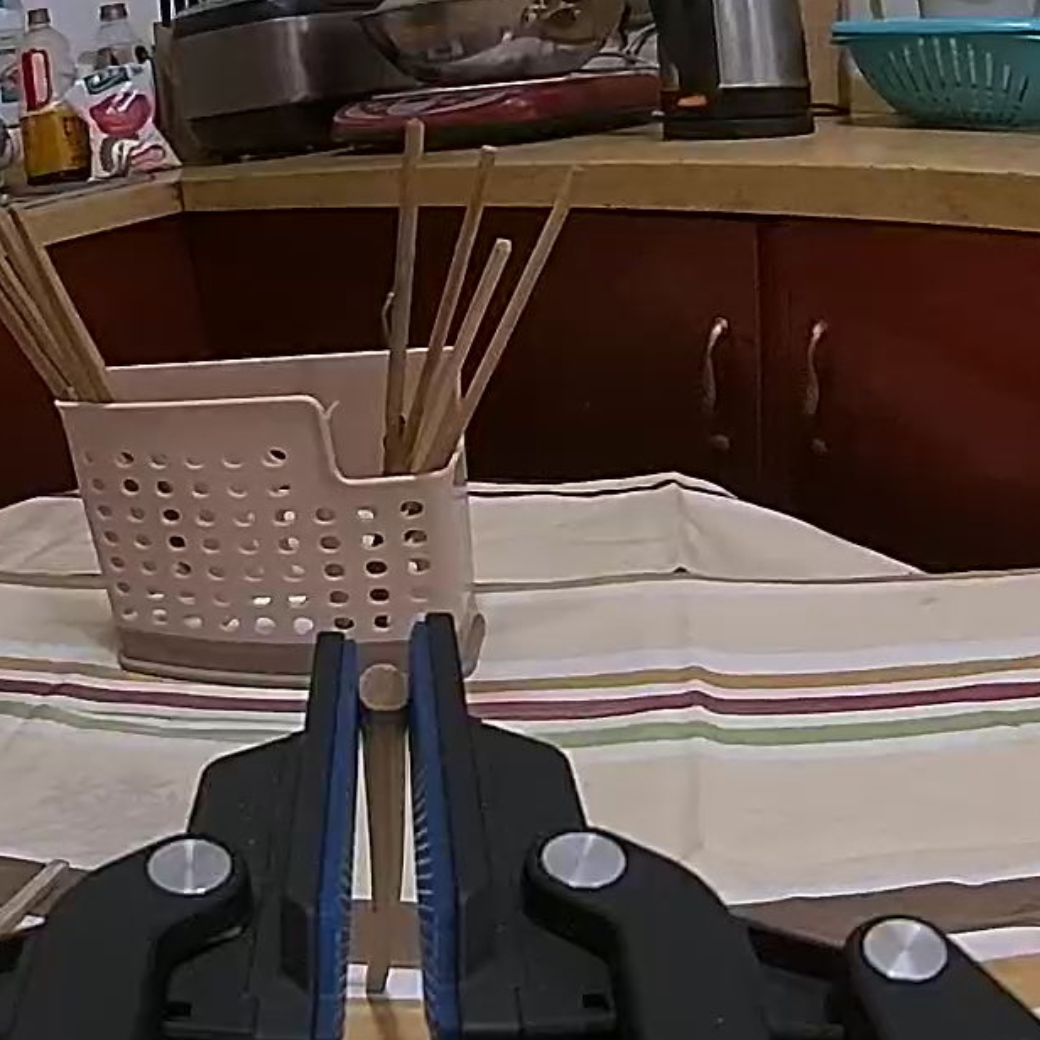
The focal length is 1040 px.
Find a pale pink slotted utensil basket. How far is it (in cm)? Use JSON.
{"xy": [247, 512], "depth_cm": 46.0}
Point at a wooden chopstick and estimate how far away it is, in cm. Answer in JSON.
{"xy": [546, 237], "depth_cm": 42.7}
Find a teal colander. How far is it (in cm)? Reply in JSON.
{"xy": [941, 70], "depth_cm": 83.5}
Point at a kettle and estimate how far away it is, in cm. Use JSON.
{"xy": [725, 9], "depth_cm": 84.2}
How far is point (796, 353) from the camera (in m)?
0.732
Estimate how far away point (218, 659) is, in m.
0.494
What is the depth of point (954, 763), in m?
0.352
